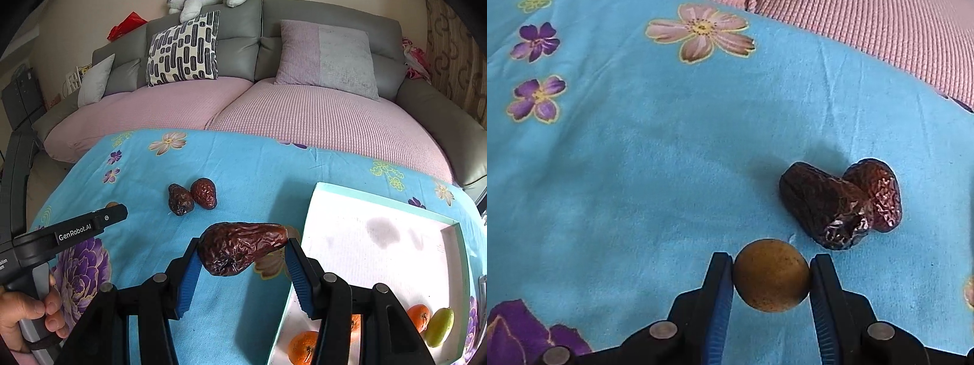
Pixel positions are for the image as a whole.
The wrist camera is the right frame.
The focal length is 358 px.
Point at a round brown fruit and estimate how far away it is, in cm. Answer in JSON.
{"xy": [771, 274], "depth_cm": 10.6}
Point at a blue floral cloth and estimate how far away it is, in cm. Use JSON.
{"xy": [621, 166], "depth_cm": 18.6}
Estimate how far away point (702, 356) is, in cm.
6.9
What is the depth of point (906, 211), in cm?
22.1
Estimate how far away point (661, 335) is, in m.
0.073
